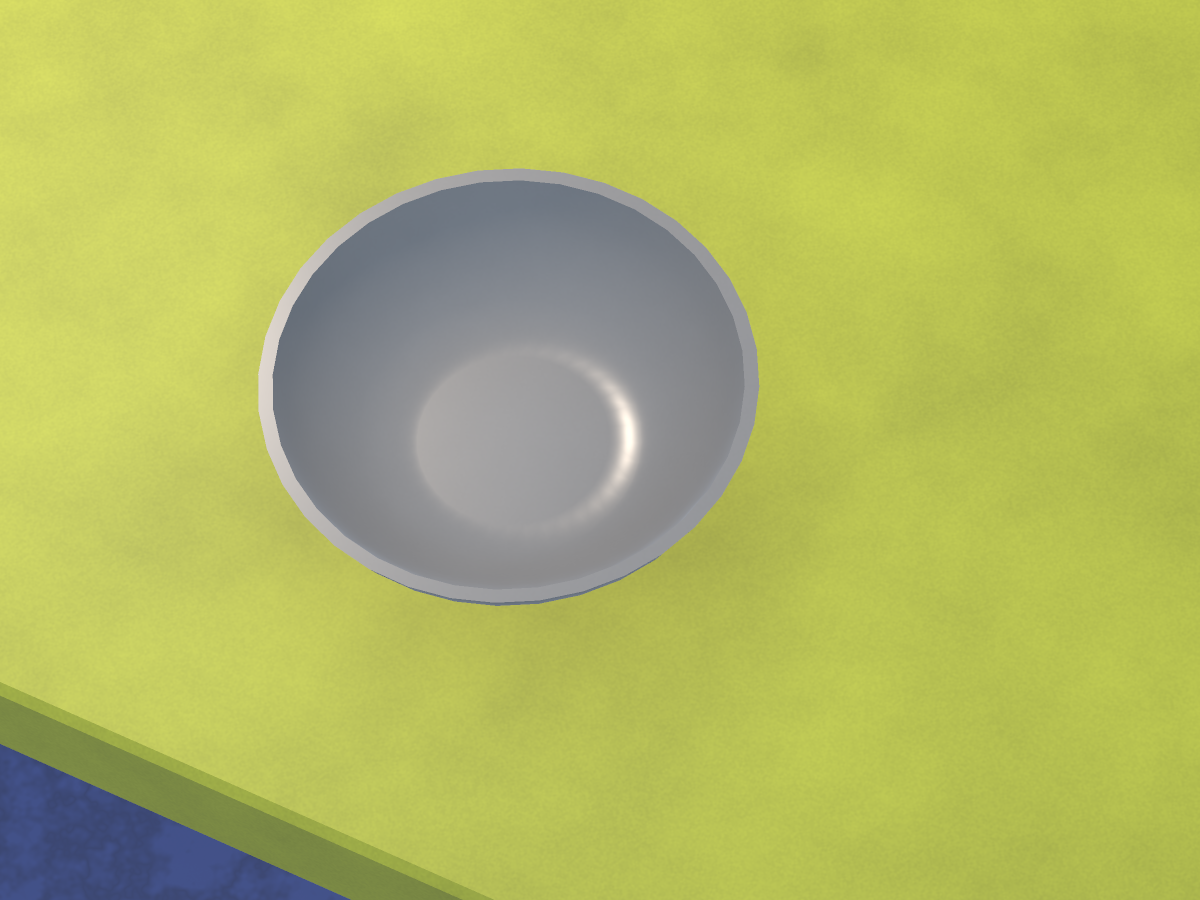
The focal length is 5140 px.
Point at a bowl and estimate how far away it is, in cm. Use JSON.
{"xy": [508, 386], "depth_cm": 108.9}
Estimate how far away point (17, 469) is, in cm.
108.7
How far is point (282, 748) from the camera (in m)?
1.053
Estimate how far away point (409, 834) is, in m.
1.043
